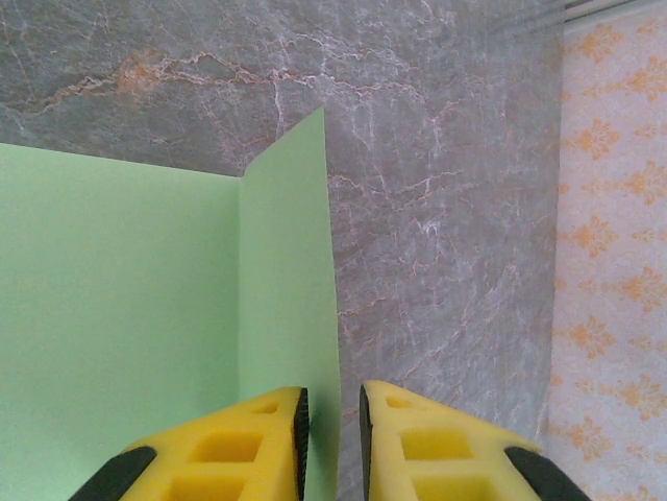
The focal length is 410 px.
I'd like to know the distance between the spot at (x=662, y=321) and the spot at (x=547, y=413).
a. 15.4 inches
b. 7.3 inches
b. 7.3 inches
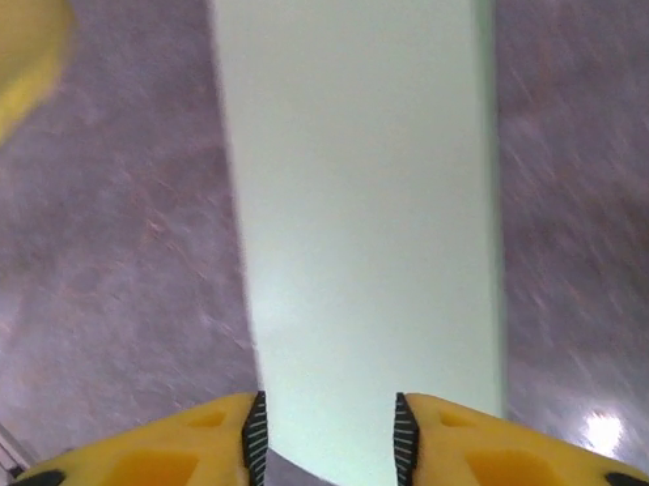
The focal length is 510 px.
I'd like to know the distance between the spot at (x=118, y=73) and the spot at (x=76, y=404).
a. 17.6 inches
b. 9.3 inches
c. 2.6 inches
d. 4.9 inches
b. 9.3 inches
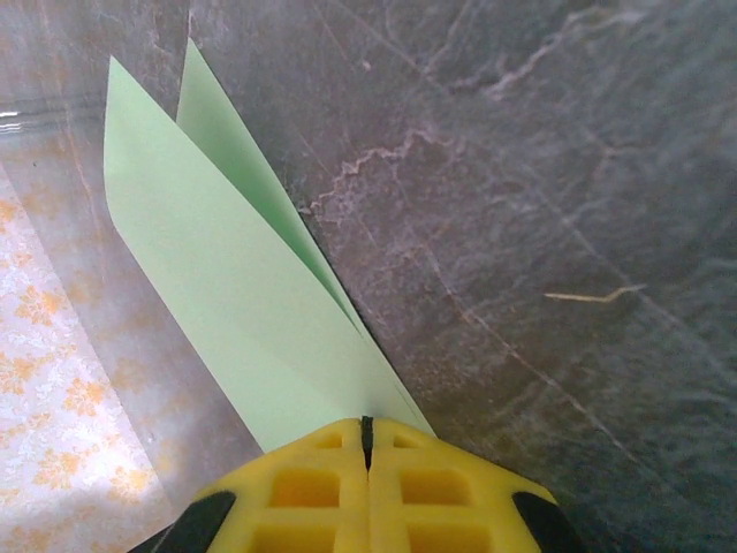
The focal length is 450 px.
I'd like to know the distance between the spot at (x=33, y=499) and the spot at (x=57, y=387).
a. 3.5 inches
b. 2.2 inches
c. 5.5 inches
c. 5.5 inches
